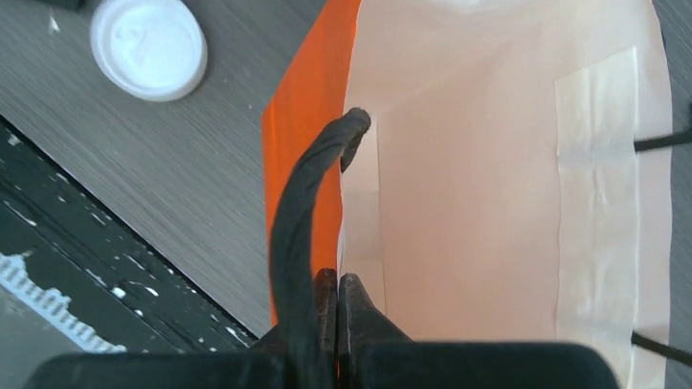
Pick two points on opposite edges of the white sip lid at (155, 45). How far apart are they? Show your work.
Actual span: about 9.8 cm
Edge pixels: (91, 45), (206, 45)
Span in pixels = 206 - 91 = 115 px
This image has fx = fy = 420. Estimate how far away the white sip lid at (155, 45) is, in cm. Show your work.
Depth = focal length * actual span / span in pixels = 420 * 9.8 / 115 = 35.8 cm
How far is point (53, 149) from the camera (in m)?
0.407
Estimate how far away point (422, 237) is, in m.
0.357
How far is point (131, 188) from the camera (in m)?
0.417
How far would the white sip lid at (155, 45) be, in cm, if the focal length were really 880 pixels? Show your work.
Depth = focal length * actual span / span in pixels = 880 * 9.8 / 115 = 75.0 cm
